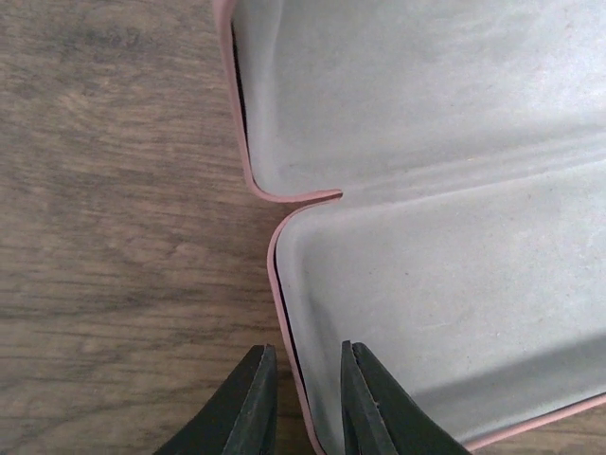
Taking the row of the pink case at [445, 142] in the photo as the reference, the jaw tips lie below it.
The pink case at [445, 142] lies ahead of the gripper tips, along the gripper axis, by 6 cm.
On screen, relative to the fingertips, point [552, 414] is lower.
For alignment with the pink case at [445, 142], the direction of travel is right.
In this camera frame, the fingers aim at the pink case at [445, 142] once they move up.
